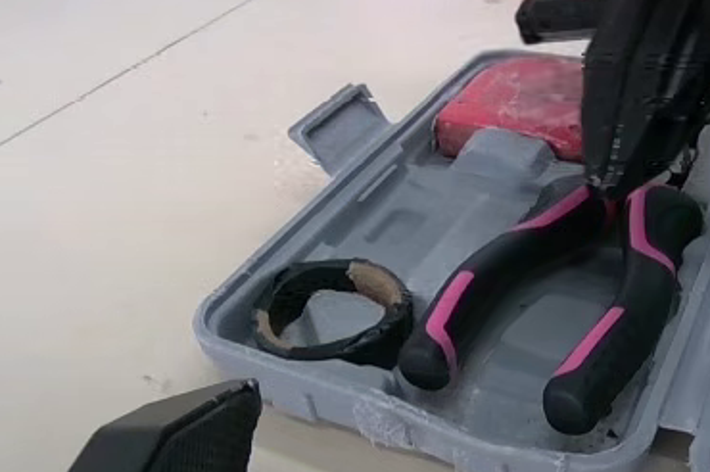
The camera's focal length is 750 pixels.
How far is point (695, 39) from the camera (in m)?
0.17
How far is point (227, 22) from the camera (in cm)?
44.0
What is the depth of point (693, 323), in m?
0.19
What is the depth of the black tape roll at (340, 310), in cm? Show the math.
Actual size ≈ 4.4 cm
Edge pixels: (254, 303), (411, 316)
Size in the image = √((411 - 254)² + (316 - 303)²) = 158 px
Distance = focal length · actual size / size in the image = 750 · 4.4 / 158 = 20.9 cm
